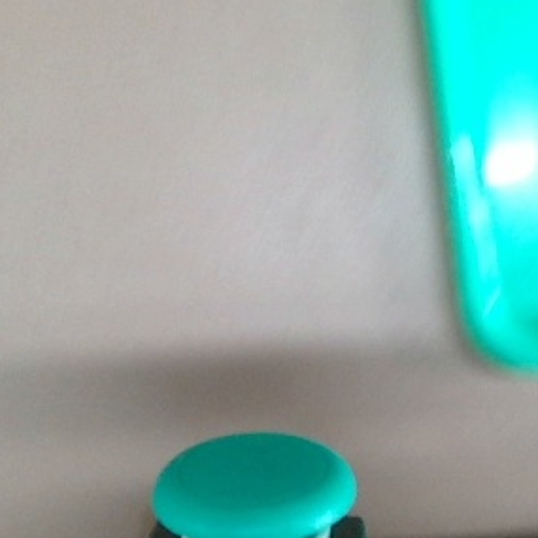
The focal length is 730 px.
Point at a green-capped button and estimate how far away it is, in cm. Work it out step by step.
Pixel: (246, 495)
Edges: (153, 497), (355, 497)
Apparent size = 355 - 153 = 202 px
Real size ≈ 4.2 cm
Distance = focal length · real size / apparent size = 730 · 4.2 / 202 = 15.2 cm
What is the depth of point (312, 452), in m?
0.163
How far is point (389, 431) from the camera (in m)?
0.294
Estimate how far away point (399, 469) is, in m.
0.295
